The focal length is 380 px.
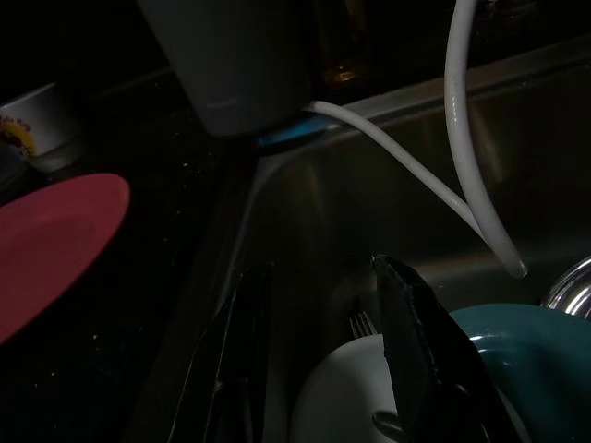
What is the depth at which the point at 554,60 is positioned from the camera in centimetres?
29.5

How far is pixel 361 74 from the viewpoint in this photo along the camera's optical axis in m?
0.342

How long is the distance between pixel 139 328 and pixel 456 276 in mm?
299

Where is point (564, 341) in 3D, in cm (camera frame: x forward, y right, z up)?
(24.3, 17.6, -8.5)

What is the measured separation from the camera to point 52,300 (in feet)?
0.571

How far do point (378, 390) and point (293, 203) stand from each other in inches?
6.37

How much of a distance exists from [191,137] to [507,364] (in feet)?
1.053

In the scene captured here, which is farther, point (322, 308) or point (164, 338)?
point (322, 308)

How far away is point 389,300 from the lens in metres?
0.092

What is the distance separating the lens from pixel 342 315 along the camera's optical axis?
357mm

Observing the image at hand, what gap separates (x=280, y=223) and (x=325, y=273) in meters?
0.077

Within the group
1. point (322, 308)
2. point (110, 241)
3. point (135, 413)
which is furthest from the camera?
point (322, 308)

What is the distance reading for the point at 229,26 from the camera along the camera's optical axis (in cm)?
27.0

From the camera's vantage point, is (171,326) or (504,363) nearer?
(171,326)

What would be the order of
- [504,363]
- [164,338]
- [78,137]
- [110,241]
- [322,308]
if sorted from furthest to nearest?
1. [78,137]
2. [322,308]
3. [504,363]
4. [110,241]
5. [164,338]

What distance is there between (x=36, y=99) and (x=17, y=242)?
0.185 metres

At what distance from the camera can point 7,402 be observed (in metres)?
0.145

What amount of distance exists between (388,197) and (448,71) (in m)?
0.169

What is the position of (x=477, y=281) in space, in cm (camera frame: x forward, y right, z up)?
(35.3, 17.3, -6.6)

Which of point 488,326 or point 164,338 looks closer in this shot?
point 164,338

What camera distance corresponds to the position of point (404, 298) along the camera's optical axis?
83 millimetres

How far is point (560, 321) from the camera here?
0.250m

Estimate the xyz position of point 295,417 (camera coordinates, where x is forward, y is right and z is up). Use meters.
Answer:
(0.251, -0.001, -0.139)
